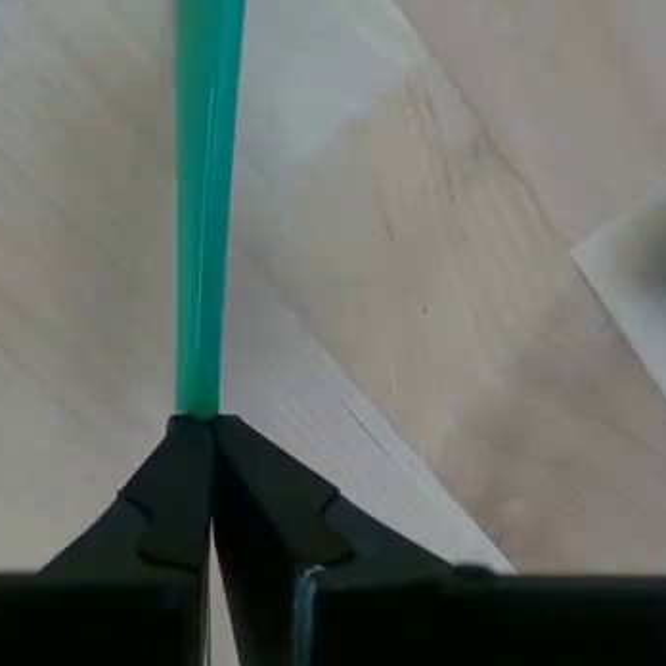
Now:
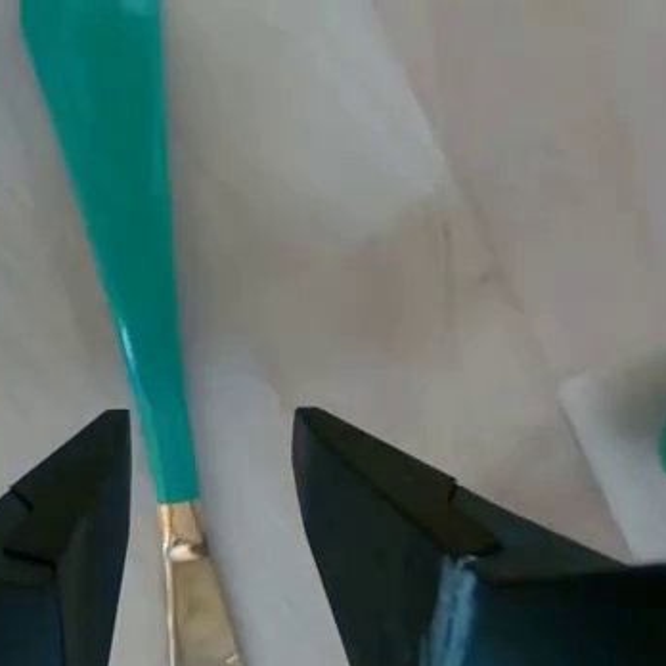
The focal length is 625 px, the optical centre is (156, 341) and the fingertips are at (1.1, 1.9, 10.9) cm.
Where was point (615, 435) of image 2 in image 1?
[638, 288]
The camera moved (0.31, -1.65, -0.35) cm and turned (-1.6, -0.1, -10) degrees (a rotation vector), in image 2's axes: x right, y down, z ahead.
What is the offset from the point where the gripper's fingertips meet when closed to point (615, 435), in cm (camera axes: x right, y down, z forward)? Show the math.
Same point in image 1: (638, 288)
Lens distortion: small
Corrected for the turn = (638, 288) rotated by (1.6, 0.1, 10) degrees = (644, 355)
Parallax in y = 355 − 435 = -80 px
Pixels from centre = 355 − 341 = 14 px
Depth = (focal length × move down − pixels from centre × move ahead) ÷ parallax = (625 × (-1.65) − 14 × (-0.35)) ÷ (-80) = (-1031.25 − (-4.9)) ÷ (-80) = -1026.35 ÷ (-80) = 12.8 cm
Right of the camera = (x − centre x) × depth ÷ focal length = (615 − 156) × 12.8 ÷ 625 = 9.4 cm
Down from the camera = (y − centre y) × depth ÷ focal length = (435 − 341) × 12.8 ÷ 625 = 1.9 cm
Offset = (right, down, depth) − fingertips = (9.4, 1.9, 12.8) − (1.1, 1.9, 10.9) = (8.3, 0.0, 1.9) cm
Between the fingers? no
